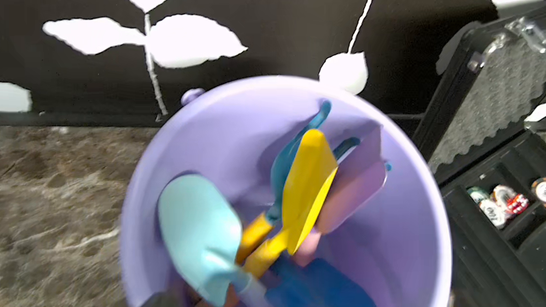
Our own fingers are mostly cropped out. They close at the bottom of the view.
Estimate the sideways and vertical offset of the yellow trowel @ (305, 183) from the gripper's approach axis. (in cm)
The sideways and vertical offset from the gripper's axis to the yellow trowel @ (305, 183) is 0.7 centimeters to the left and 7.0 centimeters down.
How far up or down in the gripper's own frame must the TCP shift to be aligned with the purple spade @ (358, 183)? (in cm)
In the tool frame, the vertical correction needed to align with the purple spade @ (358, 183) is 5.5 centimeters down.
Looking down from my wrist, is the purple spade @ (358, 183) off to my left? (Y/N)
N
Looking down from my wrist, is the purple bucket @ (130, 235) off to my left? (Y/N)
Y
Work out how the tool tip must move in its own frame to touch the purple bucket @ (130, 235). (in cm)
Measured from the fingertips in the gripper's frame, the purple bucket @ (130, 235) lies 10.1 centimeters to the left, 4.7 centimeters down and 7.1 centimeters forward.
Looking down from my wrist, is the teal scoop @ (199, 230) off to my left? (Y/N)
Y
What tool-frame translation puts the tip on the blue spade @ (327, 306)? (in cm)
0.9 centimeters to the right, 13.7 centimeters down and 9.6 centimeters forward to get there.
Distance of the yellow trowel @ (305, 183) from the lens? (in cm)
The depth is 25.6 centimeters.
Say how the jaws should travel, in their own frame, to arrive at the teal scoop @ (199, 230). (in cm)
The hand-frame displacement from the fingertips to the teal scoop @ (199, 230) is 8.2 centimeters to the left, 8.4 centimeters down and 11.2 centimeters forward.
